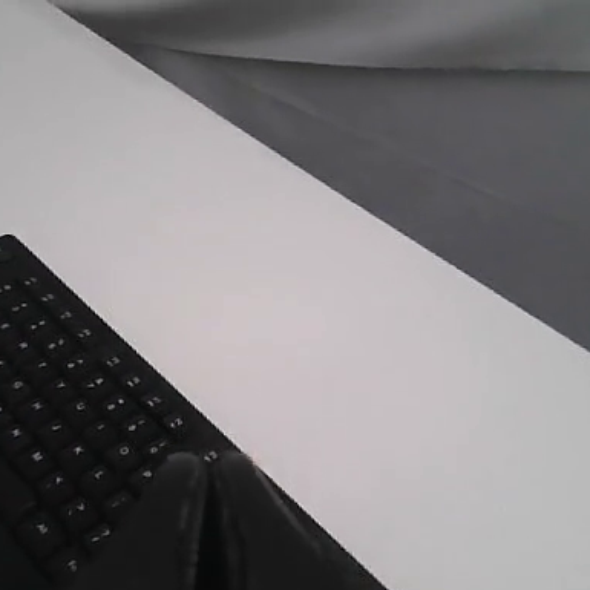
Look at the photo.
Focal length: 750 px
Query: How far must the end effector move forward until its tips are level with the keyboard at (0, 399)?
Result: Roughly 27.7 centimeters
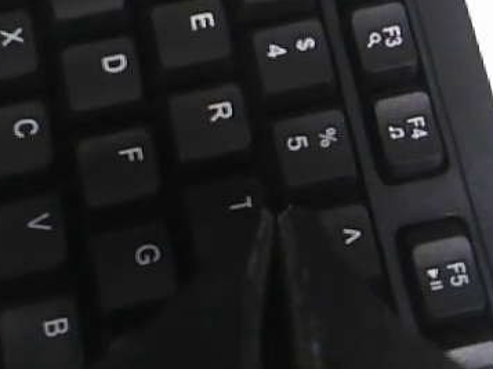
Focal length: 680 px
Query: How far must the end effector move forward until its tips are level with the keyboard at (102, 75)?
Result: Roughly 2.7 centimeters
